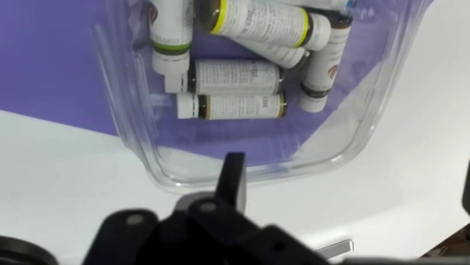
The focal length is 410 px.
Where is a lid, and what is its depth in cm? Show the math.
Position in the image: (317, 42)
Endpoints: (314, 50), (321, 15)
Span in the image = √((321 − 314)² + (50 − 15)²) = 36 px
Real span ≈ 2.1 cm
Distance from the camera = focal length × real span ÷ span in the image = 410 × 2.1 ÷ 36 = 23.9 cm
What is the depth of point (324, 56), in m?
0.26
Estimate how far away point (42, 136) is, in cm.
30.1
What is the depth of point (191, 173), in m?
0.37
